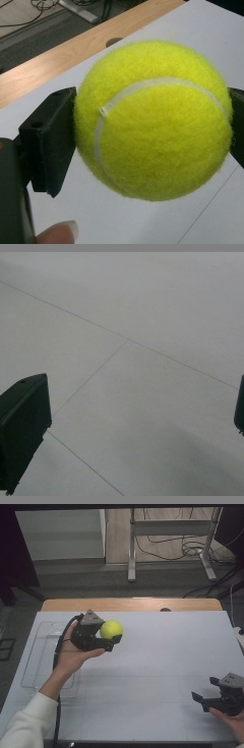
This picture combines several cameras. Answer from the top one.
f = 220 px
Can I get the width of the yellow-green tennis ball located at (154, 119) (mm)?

67mm.

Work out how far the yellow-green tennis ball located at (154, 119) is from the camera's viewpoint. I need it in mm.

79mm.

